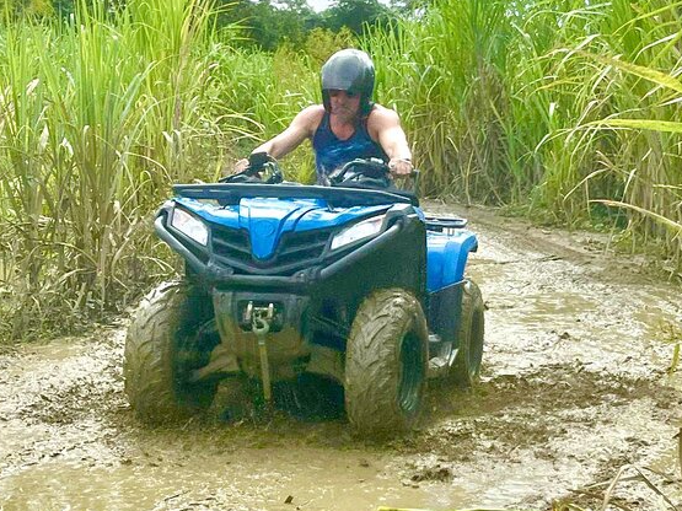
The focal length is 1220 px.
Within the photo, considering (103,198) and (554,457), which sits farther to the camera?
(103,198)

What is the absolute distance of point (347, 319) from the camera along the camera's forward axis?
168 inches

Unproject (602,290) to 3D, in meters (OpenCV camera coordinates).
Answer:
(1.54, 0.21, 7.20)

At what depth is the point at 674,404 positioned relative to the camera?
15.2ft

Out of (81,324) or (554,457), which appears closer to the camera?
(554,457)

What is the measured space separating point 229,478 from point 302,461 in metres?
0.29

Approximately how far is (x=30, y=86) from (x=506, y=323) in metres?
2.72

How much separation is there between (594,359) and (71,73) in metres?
2.85

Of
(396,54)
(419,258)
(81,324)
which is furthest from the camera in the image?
(396,54)

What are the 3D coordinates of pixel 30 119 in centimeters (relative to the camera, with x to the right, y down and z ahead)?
(-146, -64, 573)

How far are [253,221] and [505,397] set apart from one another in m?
1.50

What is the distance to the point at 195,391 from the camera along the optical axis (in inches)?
169

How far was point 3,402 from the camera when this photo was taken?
4695mm

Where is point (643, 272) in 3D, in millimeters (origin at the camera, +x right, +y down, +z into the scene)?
(1868, 102, 7544)

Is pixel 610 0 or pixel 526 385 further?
pixel 610 0

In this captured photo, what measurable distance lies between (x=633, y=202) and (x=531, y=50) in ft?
9.08

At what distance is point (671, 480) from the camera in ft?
7.98

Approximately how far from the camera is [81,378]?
509cm

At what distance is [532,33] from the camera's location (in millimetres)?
10111

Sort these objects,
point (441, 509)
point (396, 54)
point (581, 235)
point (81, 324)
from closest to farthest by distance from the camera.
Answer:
point (441, 509), point (81, 324), point (581, 235), point (396, 54)

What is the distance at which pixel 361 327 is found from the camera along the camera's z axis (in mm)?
3985

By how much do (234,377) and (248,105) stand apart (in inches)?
409

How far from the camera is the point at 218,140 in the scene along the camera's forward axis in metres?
7.08
